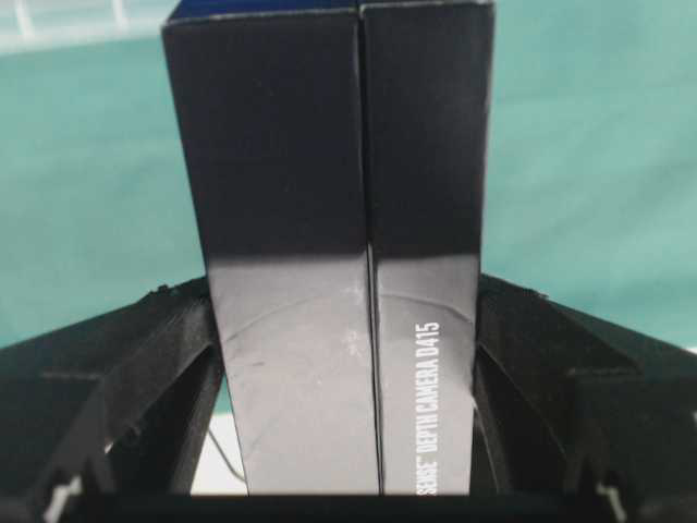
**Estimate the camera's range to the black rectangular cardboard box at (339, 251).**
12.6 centimeters

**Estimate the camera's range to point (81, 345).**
10.8 centimeters

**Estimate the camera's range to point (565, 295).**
52.3 centimeters

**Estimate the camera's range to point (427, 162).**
11.8 centimeters

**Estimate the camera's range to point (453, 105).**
11.3 centimeters

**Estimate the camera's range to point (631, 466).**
8.7 centimeters

